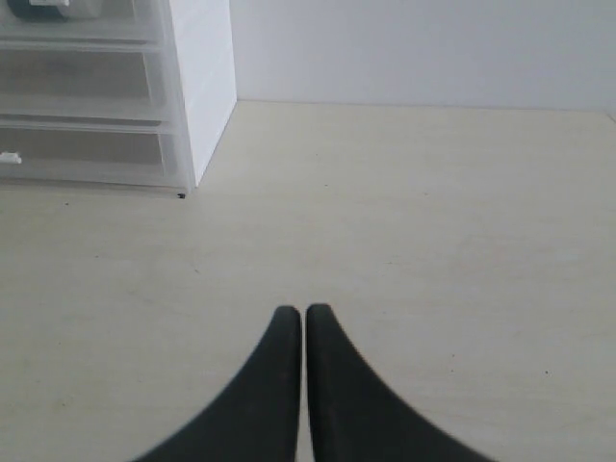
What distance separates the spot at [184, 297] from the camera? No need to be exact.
About 37 cm from the camera.
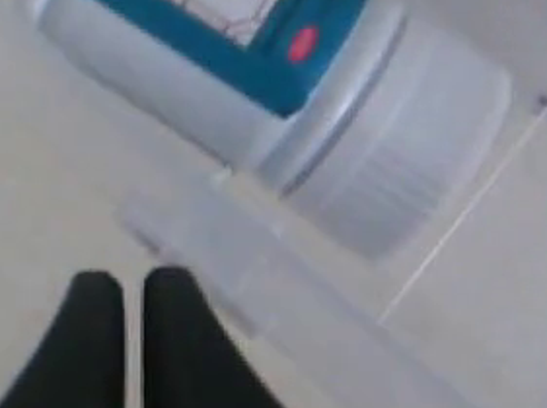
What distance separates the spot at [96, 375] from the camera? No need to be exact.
About 9 cm from the camera.
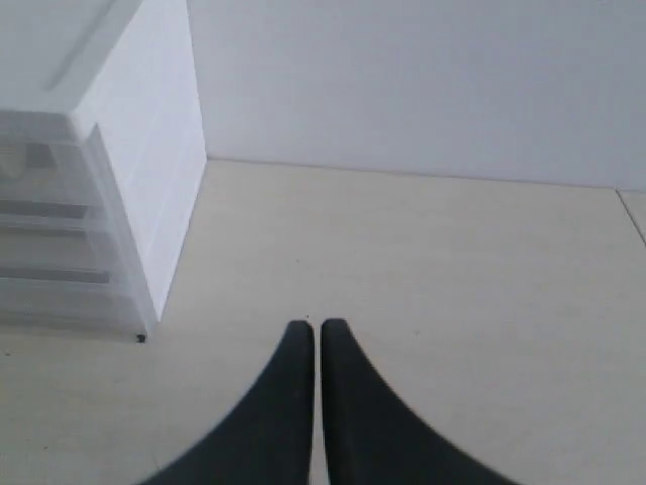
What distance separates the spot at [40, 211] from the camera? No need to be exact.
About 34 cm from the camera.
